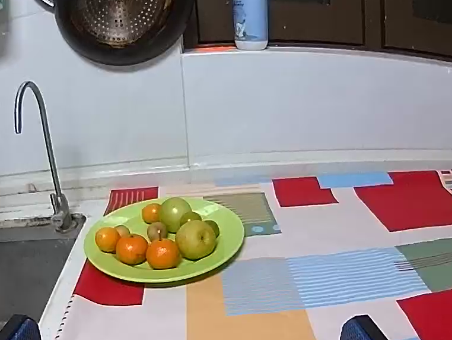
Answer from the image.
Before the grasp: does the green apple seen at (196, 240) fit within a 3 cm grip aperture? No.
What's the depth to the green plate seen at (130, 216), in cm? About 56.3 cm.
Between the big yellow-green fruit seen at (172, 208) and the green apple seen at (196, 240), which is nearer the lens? The green apple.
